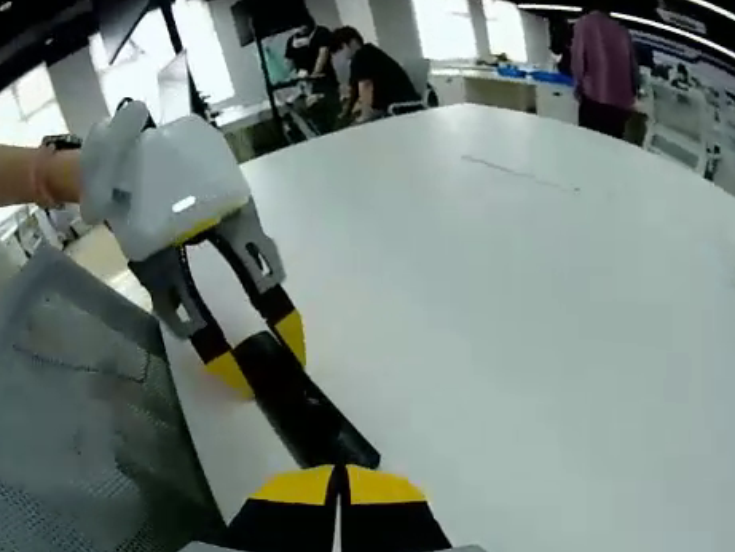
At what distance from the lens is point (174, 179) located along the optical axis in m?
0.128

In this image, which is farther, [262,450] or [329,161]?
[329,161]

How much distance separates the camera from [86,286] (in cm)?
26.4

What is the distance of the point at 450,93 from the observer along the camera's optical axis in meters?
2.642

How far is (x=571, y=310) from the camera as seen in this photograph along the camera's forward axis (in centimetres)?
26.6

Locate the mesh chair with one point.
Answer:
(45, 484)

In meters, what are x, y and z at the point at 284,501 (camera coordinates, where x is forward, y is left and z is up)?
(0.071, 0.020, -0.059)

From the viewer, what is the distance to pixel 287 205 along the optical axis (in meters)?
0.514

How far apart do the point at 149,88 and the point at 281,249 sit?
12.575ft

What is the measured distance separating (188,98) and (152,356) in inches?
27.85

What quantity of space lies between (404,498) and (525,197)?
1.529 feet

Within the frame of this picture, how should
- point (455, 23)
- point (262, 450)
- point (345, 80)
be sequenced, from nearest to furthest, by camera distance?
point (262, 450) → point (345, 80) → point (455, 23)

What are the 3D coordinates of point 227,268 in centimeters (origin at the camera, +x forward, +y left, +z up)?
(38.9, 17.1, 1.0)

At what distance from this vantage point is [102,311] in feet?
0.881

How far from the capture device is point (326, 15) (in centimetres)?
316.9

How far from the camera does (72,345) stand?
0.657 ft

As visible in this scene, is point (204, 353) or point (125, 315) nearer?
point (204, 353)

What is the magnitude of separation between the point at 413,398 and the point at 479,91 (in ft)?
9.914
